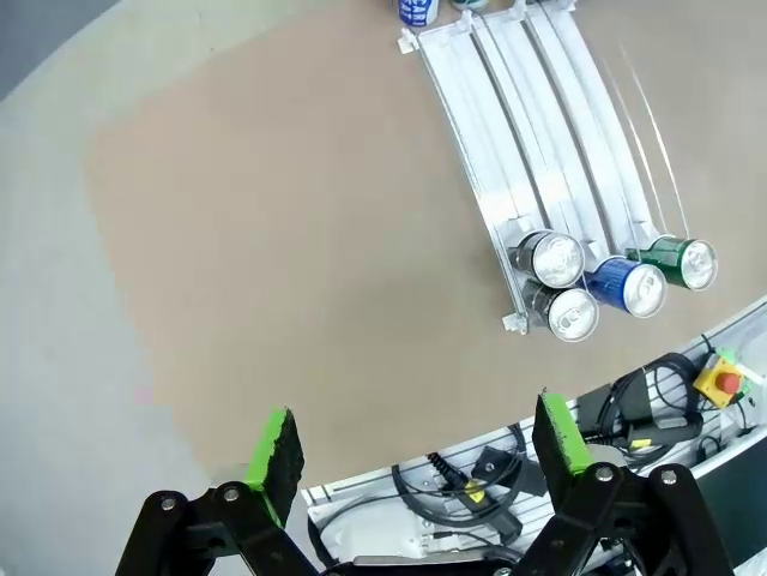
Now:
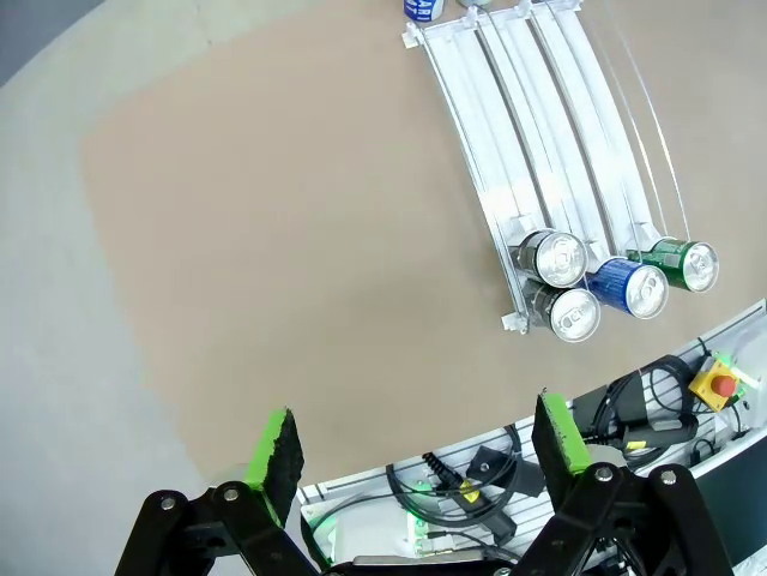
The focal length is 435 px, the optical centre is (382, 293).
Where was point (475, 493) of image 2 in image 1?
[480, 493]
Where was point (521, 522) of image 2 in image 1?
[527, 522]
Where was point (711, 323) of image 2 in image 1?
[713, 320]
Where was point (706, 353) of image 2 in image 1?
[710, 350]
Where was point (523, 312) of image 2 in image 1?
[522, 313]
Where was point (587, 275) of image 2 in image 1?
[586, 274]
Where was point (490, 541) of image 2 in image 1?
[496, 541]
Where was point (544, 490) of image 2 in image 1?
[547, 490]
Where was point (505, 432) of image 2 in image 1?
[509, 432]
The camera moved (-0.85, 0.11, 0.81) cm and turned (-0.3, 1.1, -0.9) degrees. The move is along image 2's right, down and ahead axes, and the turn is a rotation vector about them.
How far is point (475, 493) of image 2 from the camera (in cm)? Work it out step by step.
In image 1: (480, 493)
Lens distortion: too large to triangulate
Depth by eye: about 68.4 cm
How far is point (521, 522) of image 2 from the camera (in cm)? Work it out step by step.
In image 1: (527, 522)
Lens distortion: too large to triangulate
Depth by eye: about 71.3 cm
